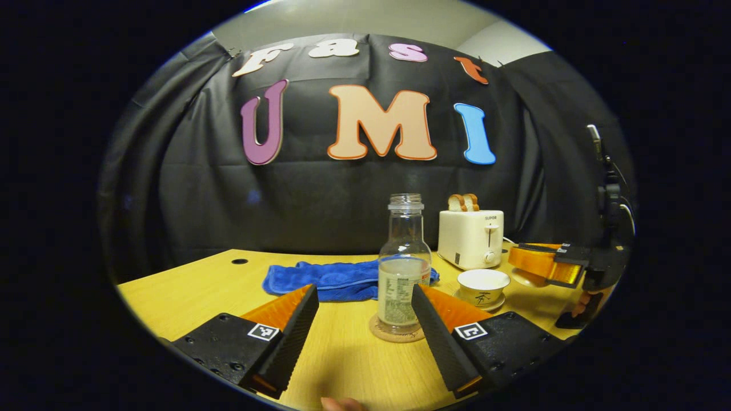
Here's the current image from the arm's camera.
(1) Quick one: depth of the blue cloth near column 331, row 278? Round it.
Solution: 14 inches
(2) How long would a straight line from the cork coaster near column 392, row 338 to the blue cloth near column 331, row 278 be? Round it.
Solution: 8 inches
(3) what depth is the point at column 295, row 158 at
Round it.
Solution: 22 inches
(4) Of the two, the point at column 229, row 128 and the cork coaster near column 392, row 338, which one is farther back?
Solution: the point at column 229, row 128
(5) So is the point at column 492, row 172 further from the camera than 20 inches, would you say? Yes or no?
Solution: yes
